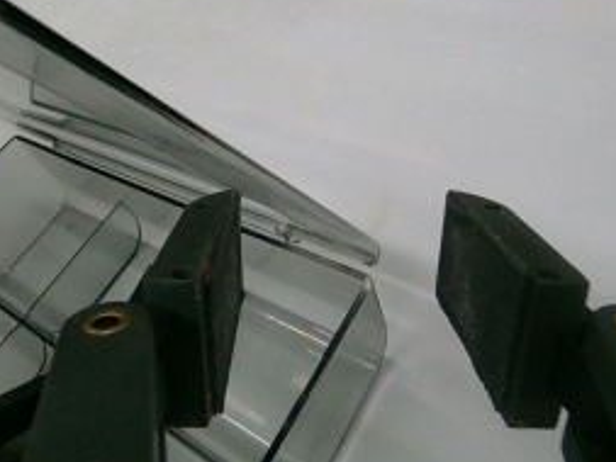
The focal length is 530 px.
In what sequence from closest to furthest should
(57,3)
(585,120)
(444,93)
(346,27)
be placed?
(585,120)
(444,93)
(346,27)
(57,3)

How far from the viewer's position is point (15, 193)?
0.772ft

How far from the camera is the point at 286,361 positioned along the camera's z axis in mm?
184

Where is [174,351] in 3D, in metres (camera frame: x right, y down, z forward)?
(-0.019, 0.017, 0.074)

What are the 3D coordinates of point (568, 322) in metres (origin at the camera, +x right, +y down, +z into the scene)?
(0.036, 0.013, 0.075)

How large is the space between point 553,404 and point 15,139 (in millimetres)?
231

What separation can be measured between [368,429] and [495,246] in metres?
0.102

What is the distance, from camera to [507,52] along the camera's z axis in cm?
23.9

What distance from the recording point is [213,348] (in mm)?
77

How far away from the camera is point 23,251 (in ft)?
0.823

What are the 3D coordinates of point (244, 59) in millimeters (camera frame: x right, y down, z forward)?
(-35, -96, 292)

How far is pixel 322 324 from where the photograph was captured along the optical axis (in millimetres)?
188

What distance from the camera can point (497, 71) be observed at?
235 millimetres

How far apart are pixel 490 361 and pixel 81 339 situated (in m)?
0.061

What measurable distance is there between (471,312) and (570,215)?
115 mm

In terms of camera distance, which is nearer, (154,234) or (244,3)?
(154,234)

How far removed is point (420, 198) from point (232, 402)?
4.06 inches

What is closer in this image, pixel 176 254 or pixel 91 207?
pixel 176 254

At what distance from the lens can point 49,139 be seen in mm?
222

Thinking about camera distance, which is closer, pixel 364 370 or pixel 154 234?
pixel 364 370

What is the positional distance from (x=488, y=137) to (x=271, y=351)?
12.1cm

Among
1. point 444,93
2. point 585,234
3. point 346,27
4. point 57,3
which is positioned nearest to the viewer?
point 585,234

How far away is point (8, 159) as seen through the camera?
227 mm
